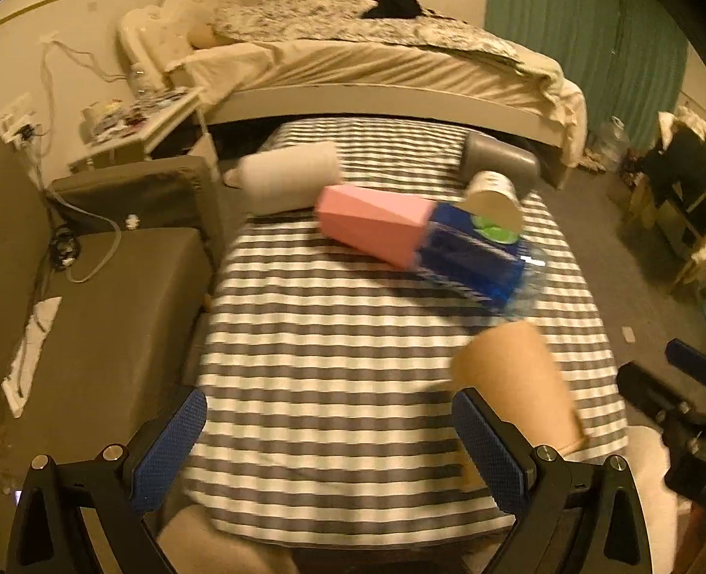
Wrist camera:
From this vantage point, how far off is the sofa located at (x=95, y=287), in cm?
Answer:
49.3 cm
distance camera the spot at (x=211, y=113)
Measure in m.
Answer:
1.058 m
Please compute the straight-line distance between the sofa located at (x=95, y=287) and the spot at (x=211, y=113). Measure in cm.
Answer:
95.9 cm
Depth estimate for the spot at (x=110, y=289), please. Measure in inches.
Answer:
19.4 in
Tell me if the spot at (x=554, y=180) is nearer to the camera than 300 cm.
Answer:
Yes
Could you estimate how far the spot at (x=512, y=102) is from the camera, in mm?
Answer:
1003 mm
